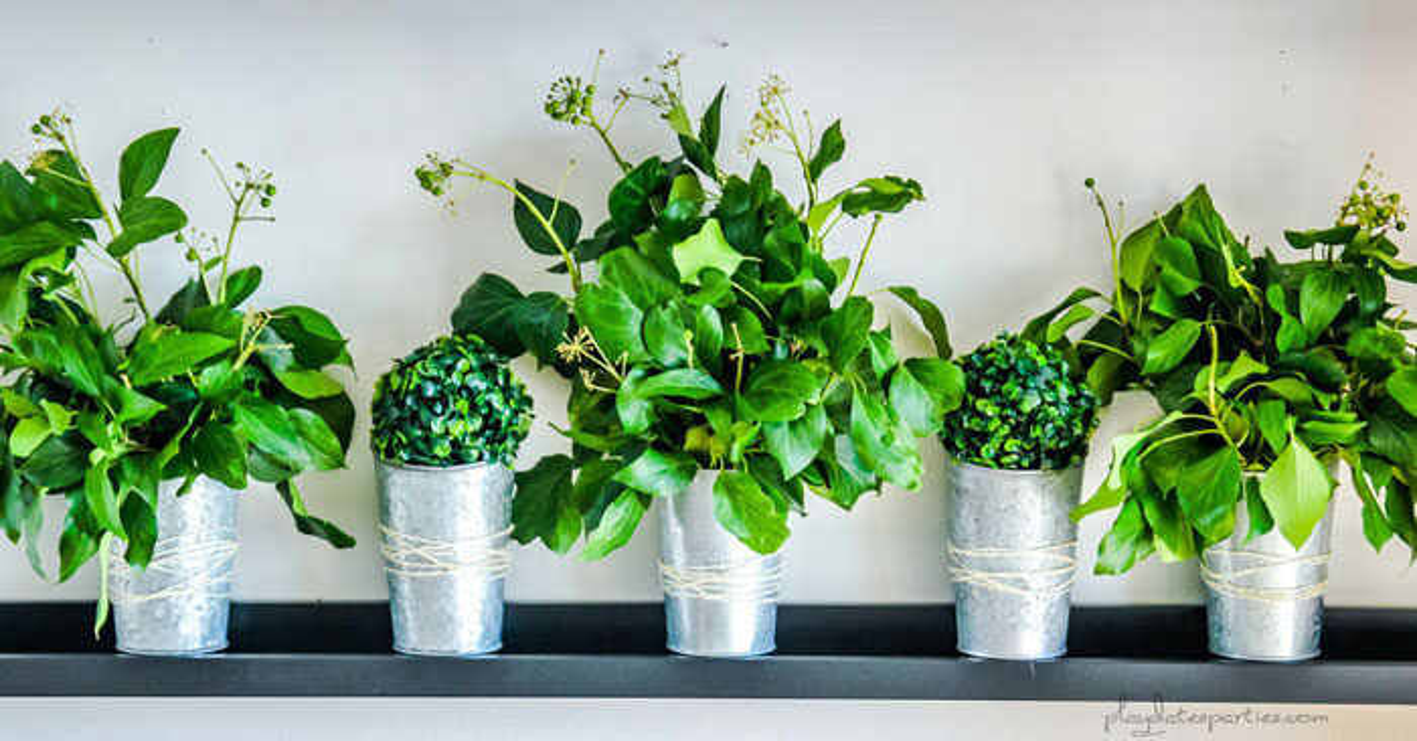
(1) Width across the green foliage arrangement at (709, 331), please. [m] Roughly is fine.
Solution: About 0.4 meters.
(2) Quick check: width of the green topiary ball at (450, 407) in m? Roughly is fine.
Solution: That'd be about 0.1 meters.
(3) Give me the direct distance from the metal bucket at (1013, 557) to the green topiary ball at (450, 407). [m] Roughly is fine.
Solution: I get 0.4 meters.
(4) The white string tie at (444, 555) length in m? Roughly is fine.
Solution: around 0.1 meters
